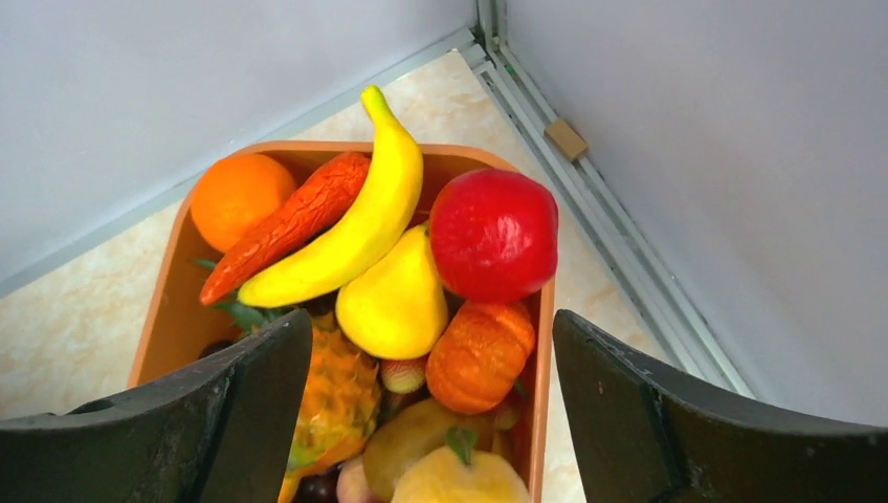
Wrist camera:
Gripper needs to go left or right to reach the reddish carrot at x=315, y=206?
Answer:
left
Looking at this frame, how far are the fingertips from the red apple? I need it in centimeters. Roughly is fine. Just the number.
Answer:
10
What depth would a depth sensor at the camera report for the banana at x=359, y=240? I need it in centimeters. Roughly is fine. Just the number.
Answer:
27
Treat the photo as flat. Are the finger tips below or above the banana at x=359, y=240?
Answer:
below
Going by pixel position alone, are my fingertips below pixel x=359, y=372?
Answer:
no
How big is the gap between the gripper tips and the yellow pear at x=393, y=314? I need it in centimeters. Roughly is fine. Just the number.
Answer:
13
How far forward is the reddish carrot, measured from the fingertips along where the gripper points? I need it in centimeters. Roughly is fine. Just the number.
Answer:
14
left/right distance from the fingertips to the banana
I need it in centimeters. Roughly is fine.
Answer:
left by 5
